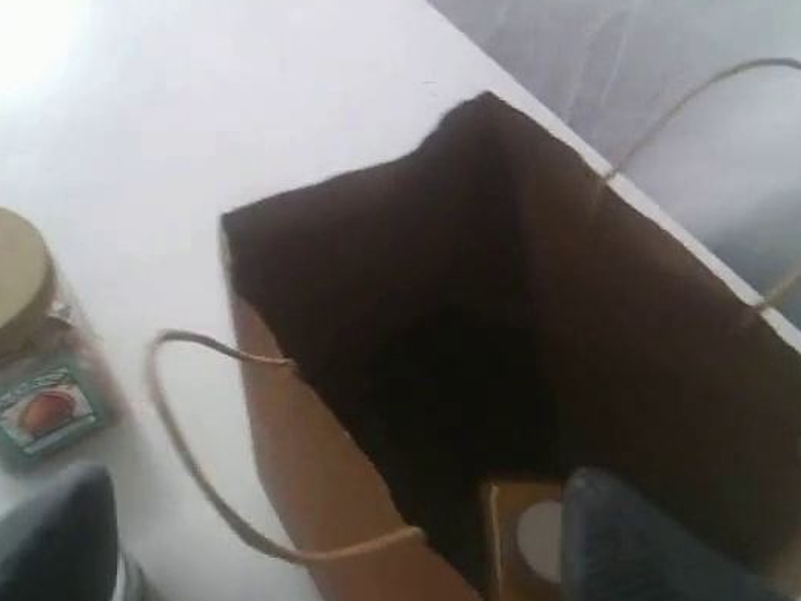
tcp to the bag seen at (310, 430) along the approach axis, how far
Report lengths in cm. 14.5cm
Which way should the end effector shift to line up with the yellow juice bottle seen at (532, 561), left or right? Right
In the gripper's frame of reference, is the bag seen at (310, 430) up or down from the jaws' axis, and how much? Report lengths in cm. Down by 6.3cm
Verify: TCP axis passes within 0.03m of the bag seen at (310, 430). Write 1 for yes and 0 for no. 0
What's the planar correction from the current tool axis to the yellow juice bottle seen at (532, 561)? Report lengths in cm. Right by 9.2cm; down by 15.5cm
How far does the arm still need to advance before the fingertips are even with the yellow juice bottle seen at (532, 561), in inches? 7.4in
